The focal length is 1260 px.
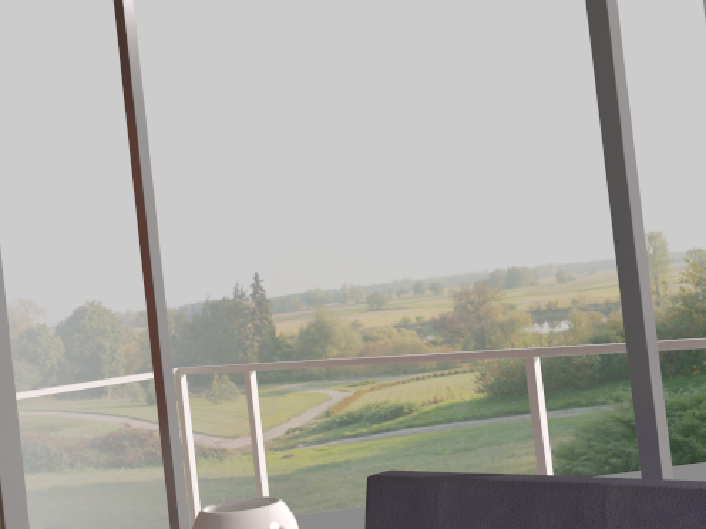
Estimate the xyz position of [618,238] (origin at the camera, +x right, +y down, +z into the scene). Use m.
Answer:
(0.52, -0.05, 2.43)

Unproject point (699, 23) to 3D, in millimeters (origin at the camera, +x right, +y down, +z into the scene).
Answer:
(6055, -4216, 21752)

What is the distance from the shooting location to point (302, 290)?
2132 cm

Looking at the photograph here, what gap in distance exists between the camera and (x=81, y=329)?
21.1m

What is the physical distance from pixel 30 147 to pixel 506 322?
8477 mm

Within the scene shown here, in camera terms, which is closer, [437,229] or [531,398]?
[531,398]

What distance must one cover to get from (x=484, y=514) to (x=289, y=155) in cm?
1937

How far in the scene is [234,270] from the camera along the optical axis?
21.3 meters

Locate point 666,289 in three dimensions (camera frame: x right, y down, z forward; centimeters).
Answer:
(543, 43, 2161)

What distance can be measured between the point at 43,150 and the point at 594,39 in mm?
19612

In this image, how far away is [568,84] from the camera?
21618mm

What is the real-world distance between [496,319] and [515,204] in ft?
6.58

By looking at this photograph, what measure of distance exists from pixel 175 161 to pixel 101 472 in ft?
17.4

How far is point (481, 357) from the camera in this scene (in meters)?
3.75

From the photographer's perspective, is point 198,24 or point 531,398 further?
point 198,24

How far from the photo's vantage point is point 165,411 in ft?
12.1

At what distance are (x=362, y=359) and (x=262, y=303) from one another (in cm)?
1721

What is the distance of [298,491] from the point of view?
69.7 feet

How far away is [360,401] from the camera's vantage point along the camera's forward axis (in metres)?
21.3

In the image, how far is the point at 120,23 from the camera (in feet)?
12.2
